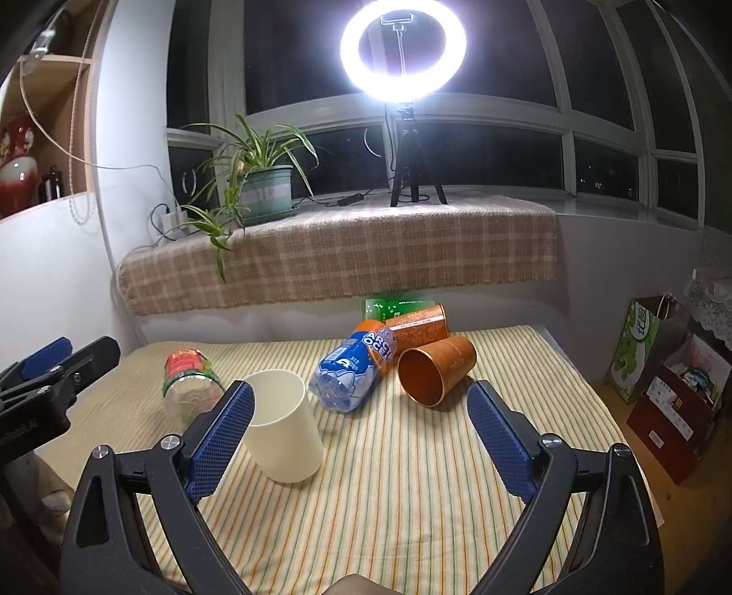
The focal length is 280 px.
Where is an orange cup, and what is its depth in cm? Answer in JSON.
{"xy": [446, 364], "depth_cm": 29.2}
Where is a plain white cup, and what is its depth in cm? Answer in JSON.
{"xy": [283, 440], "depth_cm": 20.0}
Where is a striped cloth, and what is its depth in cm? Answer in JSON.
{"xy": [407, 505], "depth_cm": 20.0}
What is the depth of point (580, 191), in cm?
99.9
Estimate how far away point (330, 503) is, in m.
0.21
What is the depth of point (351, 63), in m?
0.43
